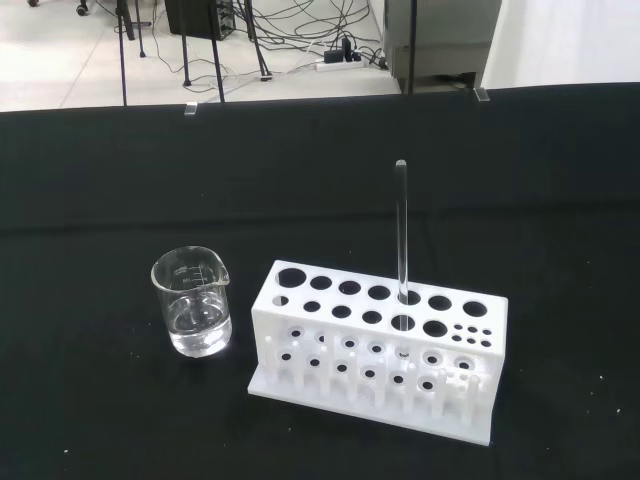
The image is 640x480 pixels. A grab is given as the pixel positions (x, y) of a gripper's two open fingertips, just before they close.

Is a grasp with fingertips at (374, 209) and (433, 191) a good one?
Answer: Yes

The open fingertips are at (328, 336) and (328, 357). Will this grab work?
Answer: No

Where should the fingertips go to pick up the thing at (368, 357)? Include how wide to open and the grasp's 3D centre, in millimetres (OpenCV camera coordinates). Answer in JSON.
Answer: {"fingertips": [[380, 203], [387, 183]], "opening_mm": 27, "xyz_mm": [48, -37, 478]}

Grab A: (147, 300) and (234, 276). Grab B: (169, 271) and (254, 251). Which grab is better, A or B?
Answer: A

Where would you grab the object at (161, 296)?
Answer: [[145, 298], [236, 276]]

